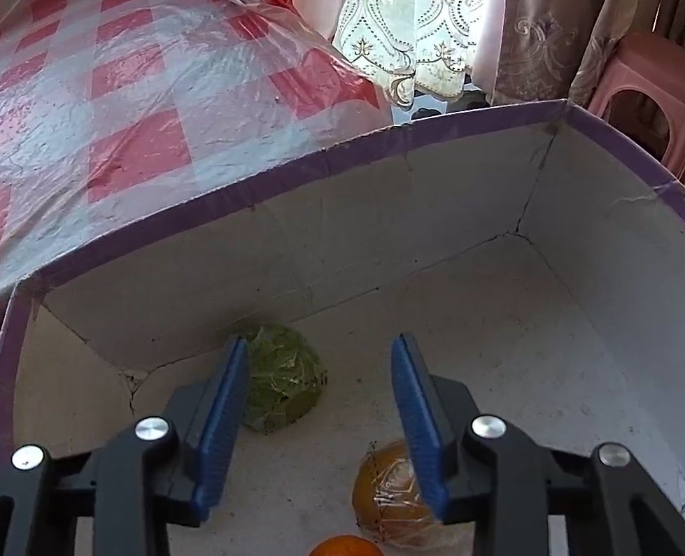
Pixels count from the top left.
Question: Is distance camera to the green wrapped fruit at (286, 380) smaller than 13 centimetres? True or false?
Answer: false

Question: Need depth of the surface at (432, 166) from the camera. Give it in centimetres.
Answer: 21.2 centimetres.

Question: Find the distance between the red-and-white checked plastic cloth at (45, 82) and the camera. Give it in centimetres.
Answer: Looks like 26.5 centimetres.

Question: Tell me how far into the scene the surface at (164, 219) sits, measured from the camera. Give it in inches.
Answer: Estimated at 6.6 inches.

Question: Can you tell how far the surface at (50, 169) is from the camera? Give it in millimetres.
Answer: 200 millimetres.

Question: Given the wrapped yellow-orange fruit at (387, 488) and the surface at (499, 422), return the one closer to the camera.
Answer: Pretty sure it's the surface at (499, 422).

